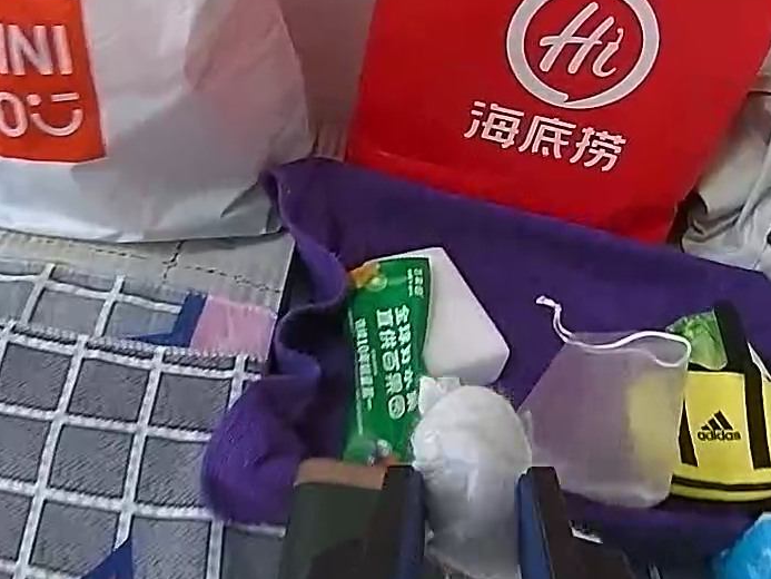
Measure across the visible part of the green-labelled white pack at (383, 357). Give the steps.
Real size: about 3.6 cm
Edge pixels: (351, 357), (425, 358)
Size in the image = sqrt((425 - 351)^2 + (358 - 357)^2) = 74 px
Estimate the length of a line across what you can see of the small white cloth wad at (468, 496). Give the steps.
Real size: about 3.5 cm
Edge pixels: (464, 573), (476, 387)
Size in the image = sqrt((476 - 464)^2 + (573 - 387)^2) = 186 px
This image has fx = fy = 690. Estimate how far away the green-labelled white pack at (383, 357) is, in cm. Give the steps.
Distance from the camera = focal length * real size / size in the image = 690 * 3.6 / 74 = 33.6 cm
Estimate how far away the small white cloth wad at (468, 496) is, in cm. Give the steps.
Distance from the camera = focal length * real size / size in the image = 690 * 3.5 / 186 = 13.0 cm
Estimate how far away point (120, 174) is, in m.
0.303
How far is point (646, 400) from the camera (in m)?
0.351
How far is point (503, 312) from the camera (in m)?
0.411
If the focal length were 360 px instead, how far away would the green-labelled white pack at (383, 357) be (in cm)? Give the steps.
Distance from the camera = focal length * real size / size in the image = 360 * 3.6 / 74 = 17.5 cm
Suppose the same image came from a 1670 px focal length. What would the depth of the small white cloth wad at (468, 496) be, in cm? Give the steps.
Distance from the camera = focal length * real size / size in the image = 1670 * 3.5 / 186 = 31.4 cm
